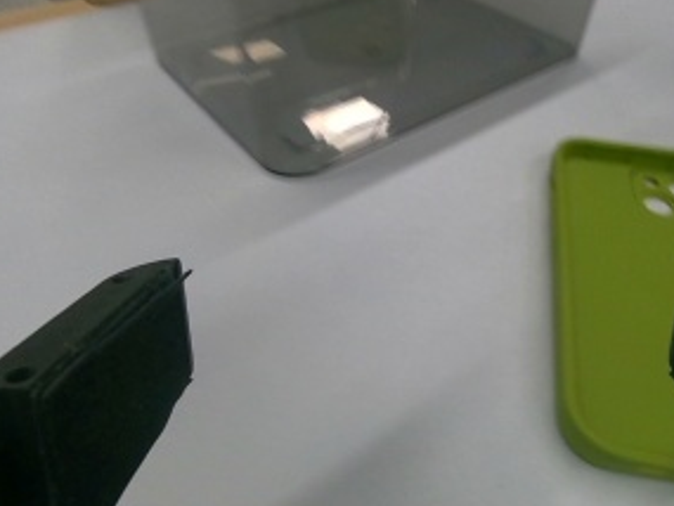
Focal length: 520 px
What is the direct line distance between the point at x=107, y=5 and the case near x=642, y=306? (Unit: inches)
15.7 in.
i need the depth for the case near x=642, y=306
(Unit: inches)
7.1 in.
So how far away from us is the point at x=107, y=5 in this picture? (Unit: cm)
38.4 cm.
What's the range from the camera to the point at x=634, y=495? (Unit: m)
0.138 m.
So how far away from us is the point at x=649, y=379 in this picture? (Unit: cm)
16.0 cm.
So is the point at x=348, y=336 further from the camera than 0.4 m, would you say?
Nope.
